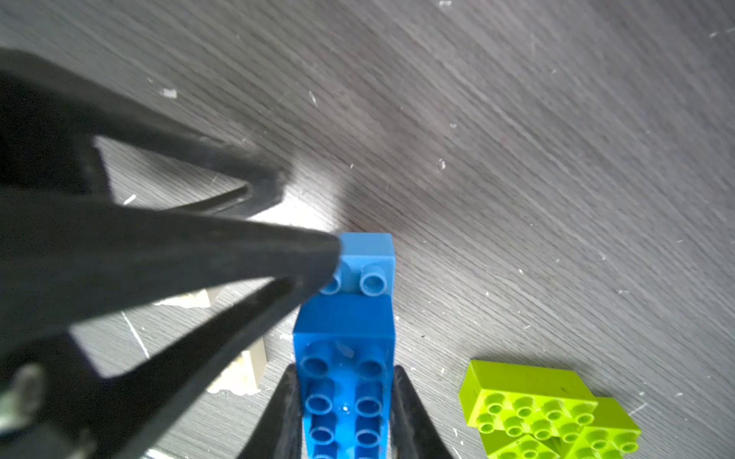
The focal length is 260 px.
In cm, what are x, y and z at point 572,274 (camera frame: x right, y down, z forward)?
(10.6, 2.0, 12.7)

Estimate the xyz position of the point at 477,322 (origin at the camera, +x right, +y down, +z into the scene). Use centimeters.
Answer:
(6.6, 4.7, 14.2)

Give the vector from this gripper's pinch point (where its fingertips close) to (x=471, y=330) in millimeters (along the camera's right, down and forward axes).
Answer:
(58, 1, 50)

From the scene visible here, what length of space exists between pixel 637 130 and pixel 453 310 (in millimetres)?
104

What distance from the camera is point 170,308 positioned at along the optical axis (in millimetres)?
151

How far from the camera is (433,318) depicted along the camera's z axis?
142 millimetres

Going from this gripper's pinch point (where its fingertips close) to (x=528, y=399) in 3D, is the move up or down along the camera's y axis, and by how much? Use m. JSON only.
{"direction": "down", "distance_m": 0.033}

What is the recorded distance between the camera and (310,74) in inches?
3.89

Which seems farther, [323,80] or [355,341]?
[323,80]

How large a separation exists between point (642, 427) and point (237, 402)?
0.274 metres

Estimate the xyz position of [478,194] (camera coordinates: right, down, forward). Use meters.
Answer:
(0.053, -0.015, 0.114)

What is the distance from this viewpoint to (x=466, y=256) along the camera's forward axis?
126 millimetres

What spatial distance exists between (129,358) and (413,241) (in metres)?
0.199

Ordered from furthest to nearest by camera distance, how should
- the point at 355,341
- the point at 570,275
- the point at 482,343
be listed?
the point at 482,343
the point at 570,275
the point at 355,341

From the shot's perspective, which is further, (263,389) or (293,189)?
(263,389)

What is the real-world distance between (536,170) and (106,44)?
0.582ft

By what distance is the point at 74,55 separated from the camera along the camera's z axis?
10.0 cm

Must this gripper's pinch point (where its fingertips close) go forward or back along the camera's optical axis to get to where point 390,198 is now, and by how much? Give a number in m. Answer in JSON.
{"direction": "forward", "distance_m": 0.022}

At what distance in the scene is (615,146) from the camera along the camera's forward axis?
0.103 meters

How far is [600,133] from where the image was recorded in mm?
101

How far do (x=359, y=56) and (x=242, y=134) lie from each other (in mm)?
56

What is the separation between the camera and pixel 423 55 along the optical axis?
94 millimetres

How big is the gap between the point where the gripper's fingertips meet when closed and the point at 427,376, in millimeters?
84

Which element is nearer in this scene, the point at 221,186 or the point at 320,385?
the point at 320,385

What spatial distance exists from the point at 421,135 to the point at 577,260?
9.6 centimetres

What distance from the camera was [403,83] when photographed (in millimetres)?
98

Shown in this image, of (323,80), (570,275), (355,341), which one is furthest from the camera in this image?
(570,275)
